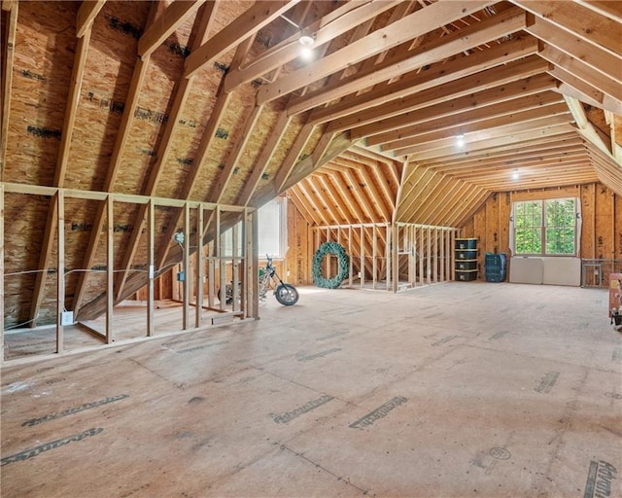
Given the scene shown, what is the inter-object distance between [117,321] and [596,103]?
21.4 ft

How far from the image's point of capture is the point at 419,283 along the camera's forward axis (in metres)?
9.86

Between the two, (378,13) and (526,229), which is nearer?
(378,13)

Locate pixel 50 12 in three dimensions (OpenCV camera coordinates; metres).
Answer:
(-2.01, -1.82, 2.66)

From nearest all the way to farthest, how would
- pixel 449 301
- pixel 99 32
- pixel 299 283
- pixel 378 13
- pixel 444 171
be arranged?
pixel 378 13 < pixel 99 32 < pixel 449 301 < pixel 444 171 < pixel 299 283

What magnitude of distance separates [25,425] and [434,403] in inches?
107

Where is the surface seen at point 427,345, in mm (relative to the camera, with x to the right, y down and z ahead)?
(1319, 1098, 3928)

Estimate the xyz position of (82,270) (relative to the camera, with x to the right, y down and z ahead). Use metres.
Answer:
(-2.81, 0.27, 4.24)

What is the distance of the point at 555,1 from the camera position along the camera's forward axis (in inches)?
81.2

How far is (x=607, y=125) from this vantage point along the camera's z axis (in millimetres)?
4699

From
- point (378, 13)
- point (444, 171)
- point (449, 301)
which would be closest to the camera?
point (378, 13)

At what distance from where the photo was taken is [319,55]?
3994 millimetres

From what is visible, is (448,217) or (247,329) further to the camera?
(448,217)

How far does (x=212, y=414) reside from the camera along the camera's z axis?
2318 millimetres

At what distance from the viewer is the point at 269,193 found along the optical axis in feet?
17.8

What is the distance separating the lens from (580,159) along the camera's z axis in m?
7.27

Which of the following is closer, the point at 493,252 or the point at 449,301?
the point at 449,301

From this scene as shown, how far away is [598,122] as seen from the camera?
4777mm

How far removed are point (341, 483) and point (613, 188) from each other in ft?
35.0

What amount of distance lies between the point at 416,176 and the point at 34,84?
7.01m

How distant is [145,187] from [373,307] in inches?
170

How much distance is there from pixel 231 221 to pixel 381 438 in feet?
13.7

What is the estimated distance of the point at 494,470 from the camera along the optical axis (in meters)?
1.73
